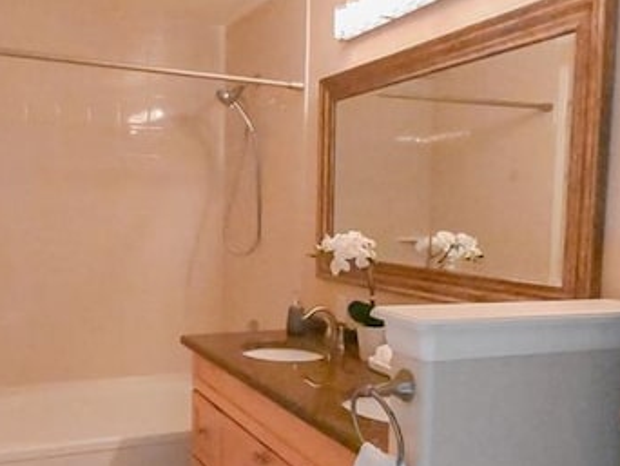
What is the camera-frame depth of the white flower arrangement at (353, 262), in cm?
218.2
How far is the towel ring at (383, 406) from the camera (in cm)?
115.2
